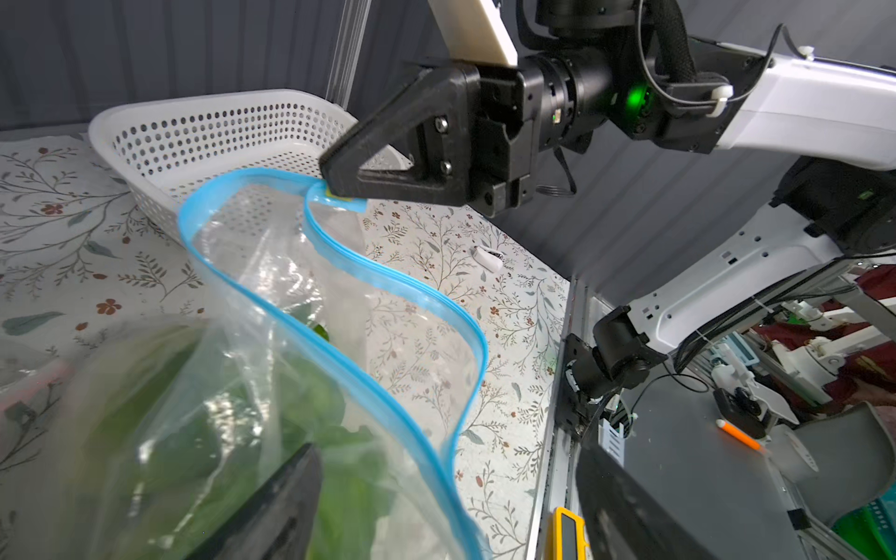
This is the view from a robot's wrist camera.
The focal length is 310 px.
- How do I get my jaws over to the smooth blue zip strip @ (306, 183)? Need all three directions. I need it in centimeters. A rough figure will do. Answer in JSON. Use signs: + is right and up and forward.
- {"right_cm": -7, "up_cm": 6, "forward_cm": 10}
